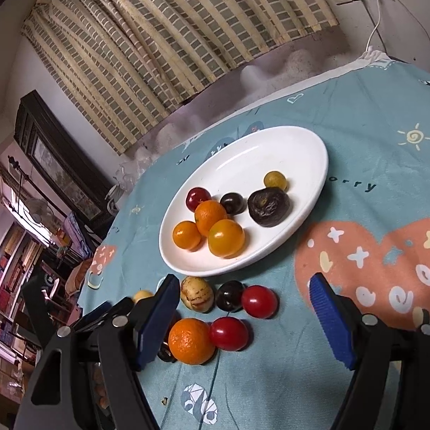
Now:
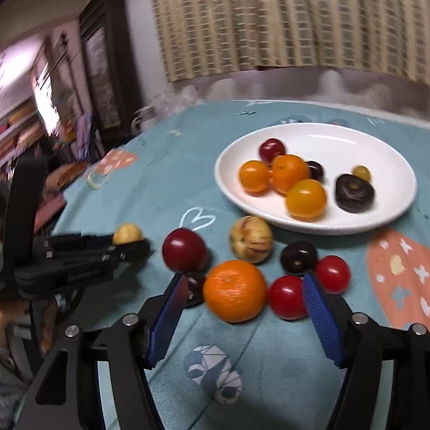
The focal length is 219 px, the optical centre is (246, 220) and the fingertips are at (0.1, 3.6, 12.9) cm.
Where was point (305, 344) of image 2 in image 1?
[254, 367]
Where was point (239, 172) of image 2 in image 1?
[173, 238]
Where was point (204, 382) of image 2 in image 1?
[194, 411]
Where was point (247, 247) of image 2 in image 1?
[191, 303]
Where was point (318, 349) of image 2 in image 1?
[263, 370]
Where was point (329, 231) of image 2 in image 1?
[251, 260]
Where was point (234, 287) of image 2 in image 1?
[181, 342]
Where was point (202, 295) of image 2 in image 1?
[171, 352]
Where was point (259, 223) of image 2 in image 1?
[191, 282]
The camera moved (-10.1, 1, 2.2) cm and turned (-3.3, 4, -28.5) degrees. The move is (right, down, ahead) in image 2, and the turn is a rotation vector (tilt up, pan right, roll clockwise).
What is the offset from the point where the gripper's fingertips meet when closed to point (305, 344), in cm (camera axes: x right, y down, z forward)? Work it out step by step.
Match in image 1: (254, 367)
Lens distortion: too large to triangulate
Depth: about 12.9 cm
Right of the camera: about 4.1 cm
Down from the camera: about 8.6 cm
Offset = (right, down, depth) - fingertips = (4.1, 8.6, 12.9) - (0.1, 3.6, 12.9) = (4.0, 5.0, 0.0) cm
Between the fingers? no
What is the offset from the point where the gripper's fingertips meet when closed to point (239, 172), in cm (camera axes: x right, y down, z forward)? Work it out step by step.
Match in image 1: (173, 238)
Lens distortion: small
Without the rotation = (173, 238) rotated by (3.3, -4, 28.5) degrees = (159, 184)
Shift in x = 159 - 239 = -80 px
Pixels from centre = 159 - 246 = -87 px
Depth = (focal length * move right - pixels from centre * move ahead) / shift = (219 * (-10.1) - (-87) * 2.2) / (-80) = (-2211.9 - (-191.4)) / (-80) = -2020.5 / (-80) = 25.3 cm
Right of the camera = (x - centre x) * depth / focal length = (239 - 246) * 25.3 / 219 = -0.8 cm
Down from the camera = (y - centre y) * depth / focal length = (172 - 220) * 25.3 / 219 = -5.5 cm
Offset = (right, down, depth) - fingertips = (-0.8, -5.5, 25.3) - (0.1, 3.6, 12.9) = (-0.9, -9.1, 12.4) cm
Between the fingers? no
